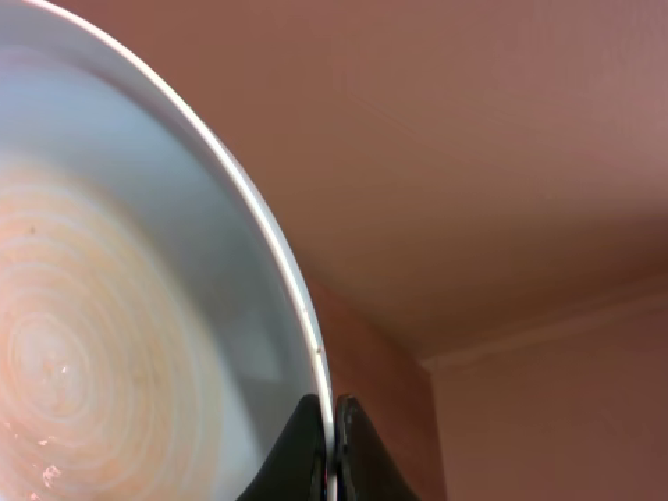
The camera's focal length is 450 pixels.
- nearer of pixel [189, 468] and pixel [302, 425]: pixel [302, 425]
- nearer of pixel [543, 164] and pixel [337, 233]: pixel [543, 164]
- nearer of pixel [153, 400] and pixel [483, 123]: pixel [153, 400]
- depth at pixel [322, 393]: 8.7cm
